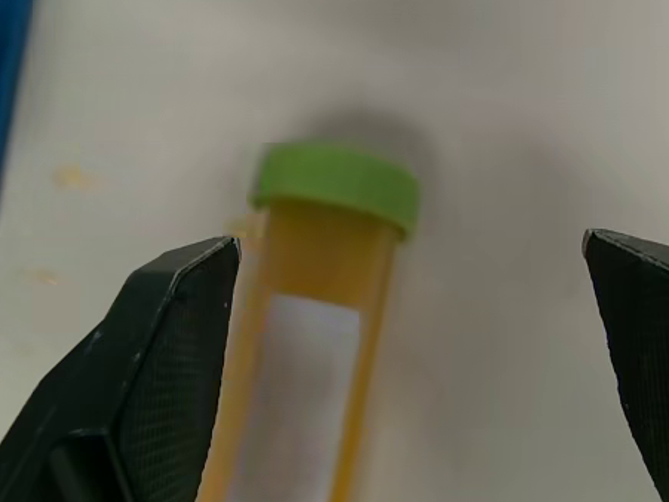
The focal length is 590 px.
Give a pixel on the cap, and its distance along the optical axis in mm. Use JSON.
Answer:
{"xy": [334, 184], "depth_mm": 120}

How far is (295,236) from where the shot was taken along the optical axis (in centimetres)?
12.3

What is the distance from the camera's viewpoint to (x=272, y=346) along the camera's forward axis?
0.393ft

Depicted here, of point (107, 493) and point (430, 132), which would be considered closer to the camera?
point (107, 493)

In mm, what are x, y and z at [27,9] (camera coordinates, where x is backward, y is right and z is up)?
(-155, -83, 65)

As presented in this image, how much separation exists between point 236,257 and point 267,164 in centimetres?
3.2

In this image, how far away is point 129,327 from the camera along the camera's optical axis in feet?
0.224

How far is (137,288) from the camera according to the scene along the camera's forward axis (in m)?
0.074

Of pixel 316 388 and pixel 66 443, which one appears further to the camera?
pixel 316 388

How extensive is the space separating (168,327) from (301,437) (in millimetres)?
57

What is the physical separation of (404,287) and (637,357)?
0.062m

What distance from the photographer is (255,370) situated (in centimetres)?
12.0

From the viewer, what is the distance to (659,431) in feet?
0.248

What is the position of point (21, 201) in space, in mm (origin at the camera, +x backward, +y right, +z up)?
(-153, -81, 13)

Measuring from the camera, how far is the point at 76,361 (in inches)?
2.57

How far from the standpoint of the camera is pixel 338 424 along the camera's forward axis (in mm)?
121

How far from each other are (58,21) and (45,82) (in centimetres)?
1.9

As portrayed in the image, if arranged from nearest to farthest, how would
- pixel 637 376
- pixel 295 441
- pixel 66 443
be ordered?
pixel 66 443 → pixel 637 376 → pixel 295 441
